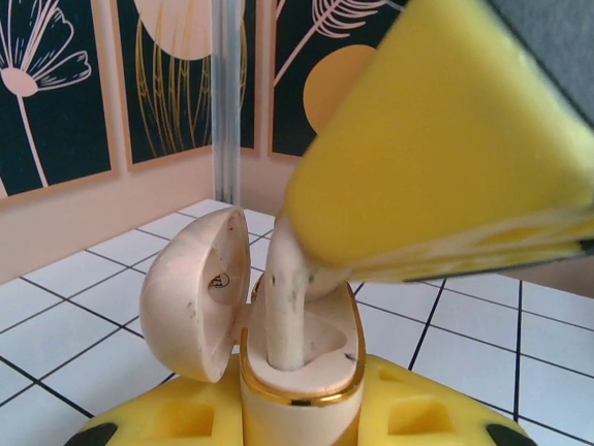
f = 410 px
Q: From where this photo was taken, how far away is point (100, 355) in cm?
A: 41.0 centimeters
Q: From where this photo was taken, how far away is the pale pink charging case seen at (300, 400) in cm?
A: 6.2 centimeters
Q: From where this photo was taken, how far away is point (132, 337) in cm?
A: 44.1 centimeters
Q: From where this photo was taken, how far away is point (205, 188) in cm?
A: 85.6 centimeters
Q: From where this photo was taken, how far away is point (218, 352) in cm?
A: 7.1 centimeters
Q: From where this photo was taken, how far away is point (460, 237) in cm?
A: 5.3 centimeters
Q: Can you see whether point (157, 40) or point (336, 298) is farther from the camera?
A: point (157, 40)
